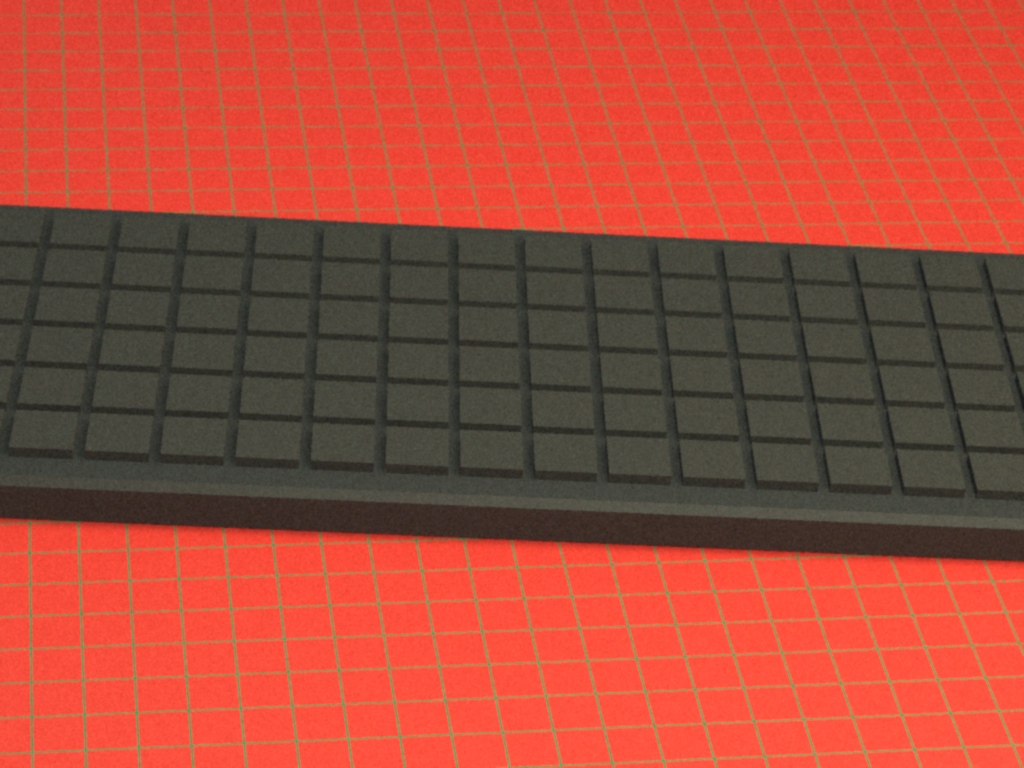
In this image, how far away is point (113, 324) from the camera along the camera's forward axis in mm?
784

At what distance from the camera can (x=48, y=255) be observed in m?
0.808

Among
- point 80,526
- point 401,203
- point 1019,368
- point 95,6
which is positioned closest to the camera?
point 80,526

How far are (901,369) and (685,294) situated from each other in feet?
0.213

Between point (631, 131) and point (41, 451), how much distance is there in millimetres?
259

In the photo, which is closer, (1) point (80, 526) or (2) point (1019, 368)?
(1) point (80, 526)

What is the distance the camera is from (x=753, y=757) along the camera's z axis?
0.686m

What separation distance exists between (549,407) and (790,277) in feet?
0.334

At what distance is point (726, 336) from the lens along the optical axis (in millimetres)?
804

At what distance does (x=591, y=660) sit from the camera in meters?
0.711

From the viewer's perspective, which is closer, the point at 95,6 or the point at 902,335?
the point at 902,335

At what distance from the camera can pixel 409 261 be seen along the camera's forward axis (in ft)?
2.687

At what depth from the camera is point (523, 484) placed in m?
0.743

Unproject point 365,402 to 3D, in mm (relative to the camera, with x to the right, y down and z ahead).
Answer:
(-38, 5, 762)

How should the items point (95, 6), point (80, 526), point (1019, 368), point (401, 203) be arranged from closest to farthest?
point (80, 526) → point (1019, 368) → point (401, 203) → point (95, 6)

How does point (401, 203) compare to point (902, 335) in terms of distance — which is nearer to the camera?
point (902, 335)

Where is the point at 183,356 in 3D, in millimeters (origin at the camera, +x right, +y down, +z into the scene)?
(-87, -7, 773)

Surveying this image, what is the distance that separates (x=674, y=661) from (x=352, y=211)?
8.47 inches

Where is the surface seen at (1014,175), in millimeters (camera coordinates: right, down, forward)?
(157, -65, 914)

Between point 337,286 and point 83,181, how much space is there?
109 mm

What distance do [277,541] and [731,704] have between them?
0.124 metres

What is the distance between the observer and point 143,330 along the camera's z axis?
2.575 ft

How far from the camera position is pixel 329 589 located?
726 mm
